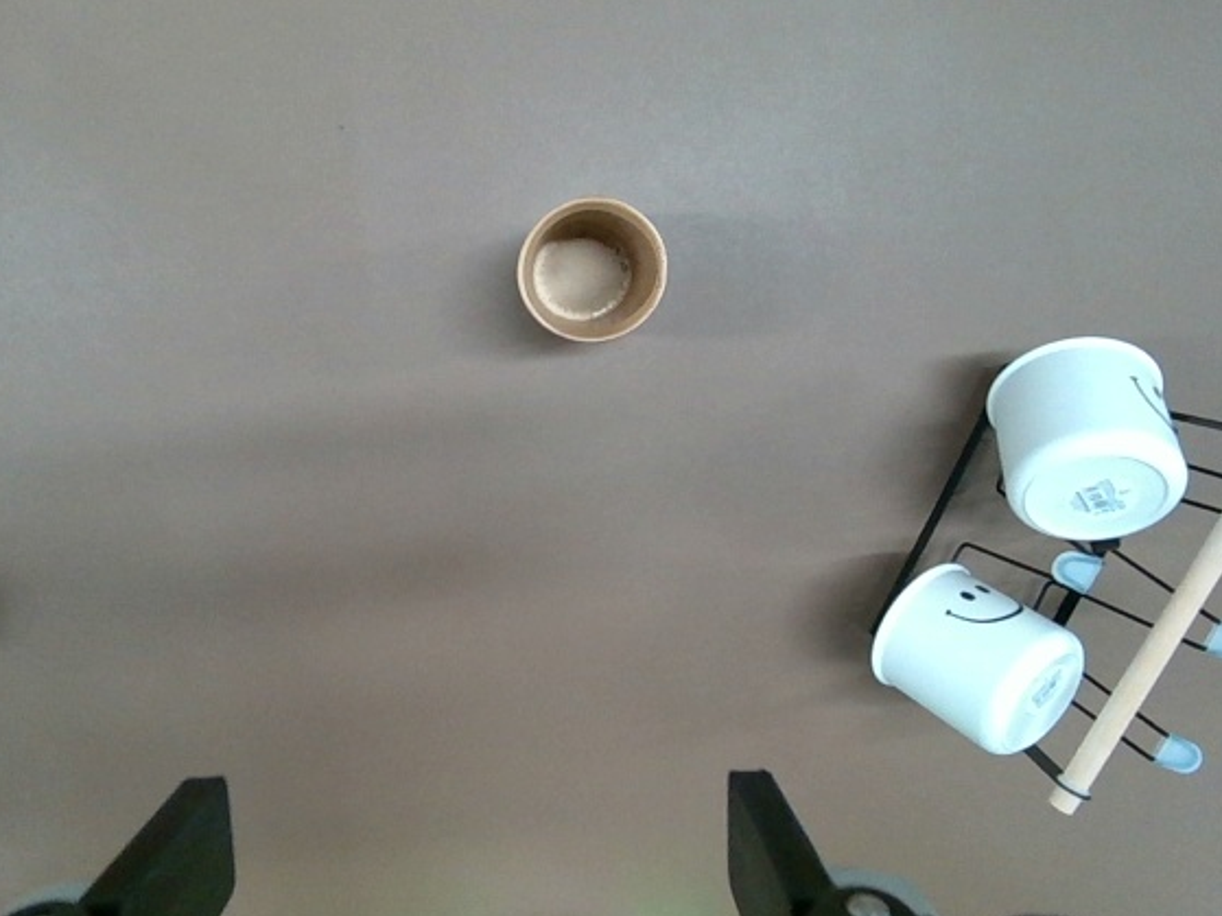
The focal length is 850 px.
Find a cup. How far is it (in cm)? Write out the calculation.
Pixel: (973, 654)
Endpoints: (940, 715), (1014, 601)
Span in pixels = sqrt((1014 - 940)^2 + (715 - 601)^2) = 136 px
True span: about 8.1 cm
Distance from the camera = focal length * true span / span in pixels = 850 * 8.1 / 136 = 50.6 cm
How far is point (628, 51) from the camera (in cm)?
55.6
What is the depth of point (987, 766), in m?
0.668
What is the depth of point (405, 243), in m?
0.586
